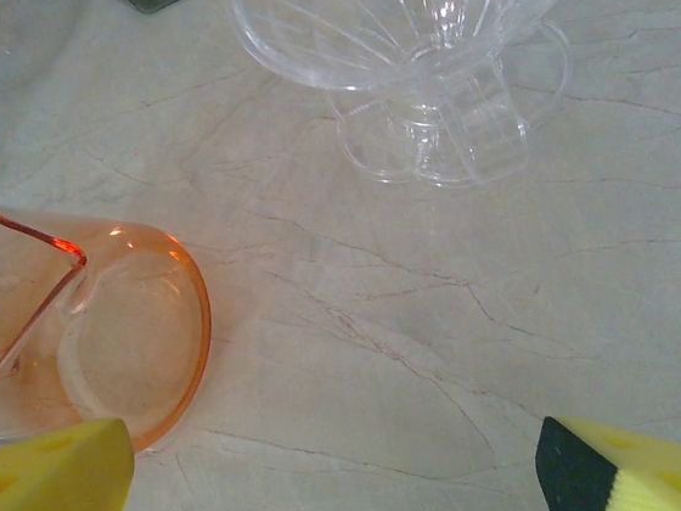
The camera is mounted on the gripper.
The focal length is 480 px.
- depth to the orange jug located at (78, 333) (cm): 23.4
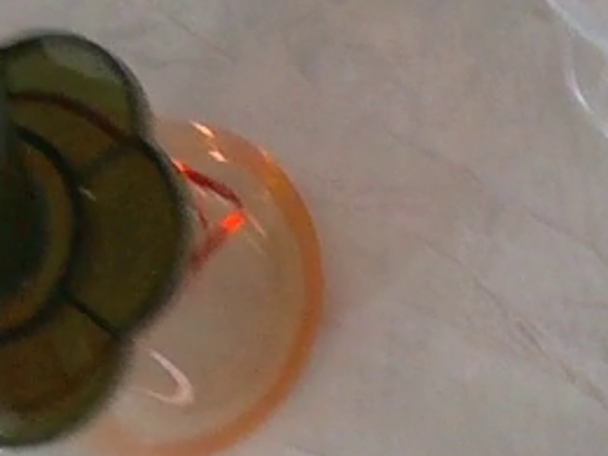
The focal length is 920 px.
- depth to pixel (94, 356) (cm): 19.5
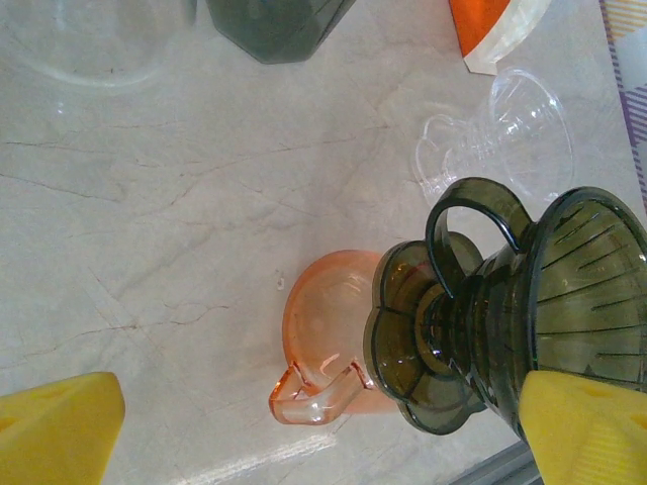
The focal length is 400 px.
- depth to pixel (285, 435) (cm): 23.8
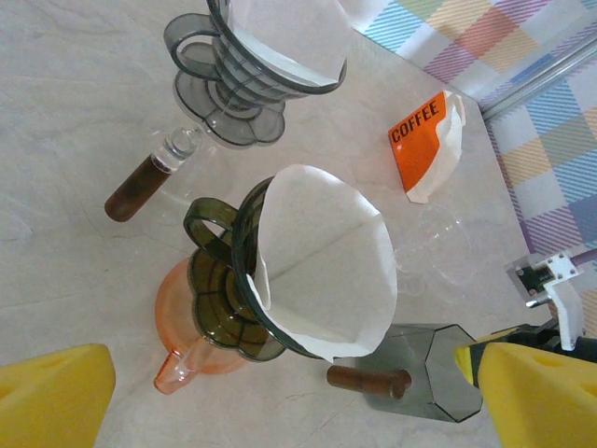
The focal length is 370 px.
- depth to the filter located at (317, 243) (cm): 24.1
